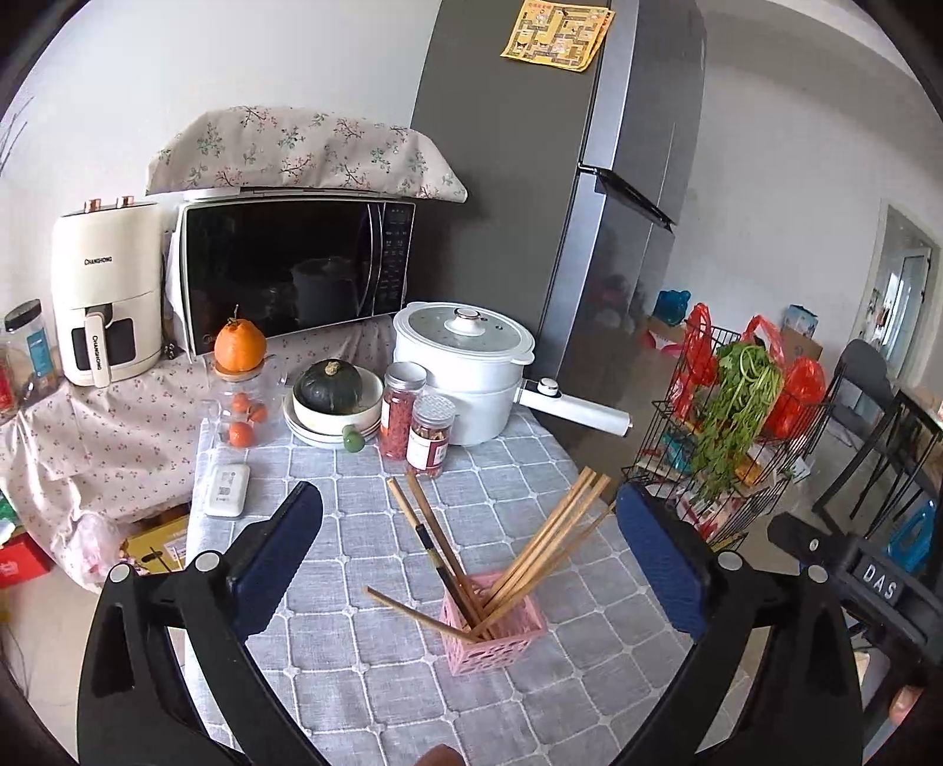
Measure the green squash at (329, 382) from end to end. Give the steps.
True size ≈ 8.3 cm
Edge pixels: (322, 412), (336, 359)
Size in pixels = √((336 − 322)² + (412 − 359)²) = 55 px
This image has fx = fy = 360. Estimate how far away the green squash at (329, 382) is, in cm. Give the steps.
Distance from the camera = focal length × true size / size in pixels = 360 × 8.3 / 55 = 54.3 cm
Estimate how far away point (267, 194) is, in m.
0.442
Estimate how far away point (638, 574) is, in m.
0.416
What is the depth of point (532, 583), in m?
0.286
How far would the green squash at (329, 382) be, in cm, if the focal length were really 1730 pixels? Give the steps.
Distance from the camera = focal length × true size / size in pixels = 1730 × 8.3 / 55 = 261.1 cm
